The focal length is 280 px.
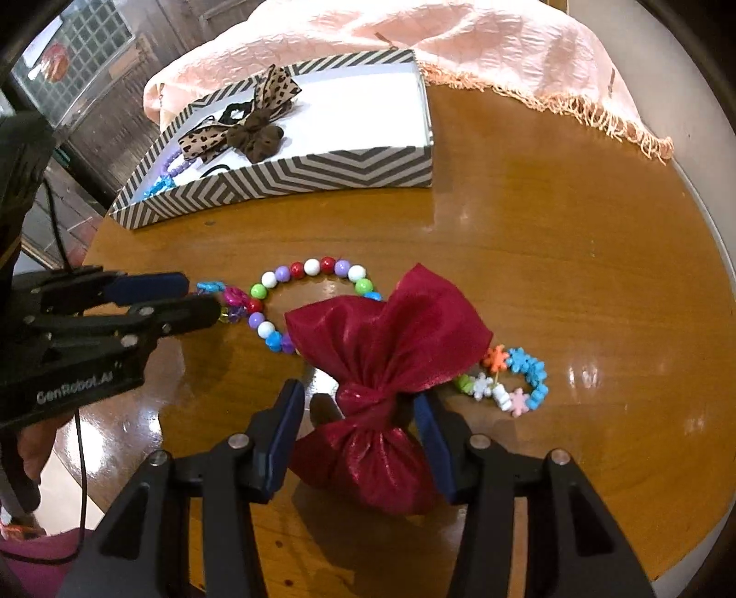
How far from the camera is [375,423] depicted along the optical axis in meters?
0.11

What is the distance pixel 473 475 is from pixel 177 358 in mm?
181

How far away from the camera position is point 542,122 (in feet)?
0.61

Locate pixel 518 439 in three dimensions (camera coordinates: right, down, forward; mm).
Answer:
(77, 59, 108)

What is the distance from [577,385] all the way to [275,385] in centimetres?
16.0

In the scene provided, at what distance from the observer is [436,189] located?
0.17 metres

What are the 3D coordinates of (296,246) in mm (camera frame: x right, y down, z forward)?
(-37, -43, 173)

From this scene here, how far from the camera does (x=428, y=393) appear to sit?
10.4cm

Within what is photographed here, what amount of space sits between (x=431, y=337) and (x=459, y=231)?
0.277ft

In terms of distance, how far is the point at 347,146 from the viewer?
202 mm

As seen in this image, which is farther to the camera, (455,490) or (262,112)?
(262,112)

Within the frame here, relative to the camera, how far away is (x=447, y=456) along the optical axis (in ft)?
0.23

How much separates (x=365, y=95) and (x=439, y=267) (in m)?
0.23

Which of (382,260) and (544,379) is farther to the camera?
(382,260)

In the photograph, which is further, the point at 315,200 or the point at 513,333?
the point at 315,200

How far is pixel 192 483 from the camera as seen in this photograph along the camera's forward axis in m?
0.06

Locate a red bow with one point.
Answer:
[387, 364]

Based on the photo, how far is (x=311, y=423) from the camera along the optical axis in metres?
0.13
